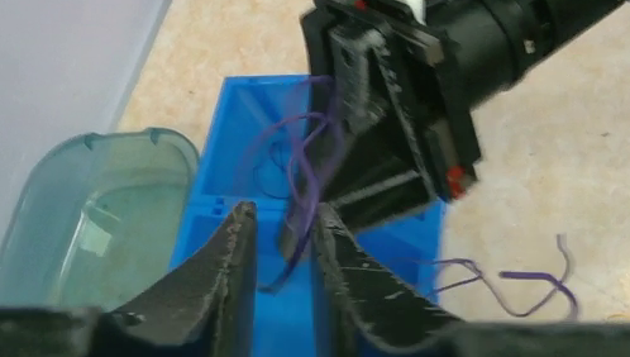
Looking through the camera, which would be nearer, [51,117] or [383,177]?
[383,177]

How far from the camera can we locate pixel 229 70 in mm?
757

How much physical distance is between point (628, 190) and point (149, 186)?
54.4cm

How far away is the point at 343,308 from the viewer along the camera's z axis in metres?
0.08

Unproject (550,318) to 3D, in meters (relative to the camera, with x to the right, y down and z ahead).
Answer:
(0.210, 0.124, 0.508)

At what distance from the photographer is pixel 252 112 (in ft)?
2.05

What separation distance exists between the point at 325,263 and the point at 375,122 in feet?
0.48

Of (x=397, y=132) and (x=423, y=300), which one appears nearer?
(x=423, y=300)

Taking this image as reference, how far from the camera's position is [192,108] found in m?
0.75

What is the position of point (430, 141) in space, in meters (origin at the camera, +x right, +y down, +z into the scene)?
(0.049, -0.016, 0.238)

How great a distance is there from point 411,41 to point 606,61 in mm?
472

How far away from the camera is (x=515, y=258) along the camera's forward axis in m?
0.54

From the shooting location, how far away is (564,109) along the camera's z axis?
584 millimetres

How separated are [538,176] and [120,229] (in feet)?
1.64

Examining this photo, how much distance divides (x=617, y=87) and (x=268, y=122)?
1.234 ft

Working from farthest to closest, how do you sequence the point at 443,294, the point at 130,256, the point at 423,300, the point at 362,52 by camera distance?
the point at 130,256
the point at 443,294
the point at 362,52
the point at 423,300

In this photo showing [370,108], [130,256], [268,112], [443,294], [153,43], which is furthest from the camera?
[153,43]

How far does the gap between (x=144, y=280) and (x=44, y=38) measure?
13.30 inches

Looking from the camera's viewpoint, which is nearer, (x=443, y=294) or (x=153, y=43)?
(x=443, y=294)

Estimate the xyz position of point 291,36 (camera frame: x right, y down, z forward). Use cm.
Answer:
(-3.3, -19.8, 74.8)

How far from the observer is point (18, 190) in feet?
2.20

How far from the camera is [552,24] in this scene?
24.9 cm

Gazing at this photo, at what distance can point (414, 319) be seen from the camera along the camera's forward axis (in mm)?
76
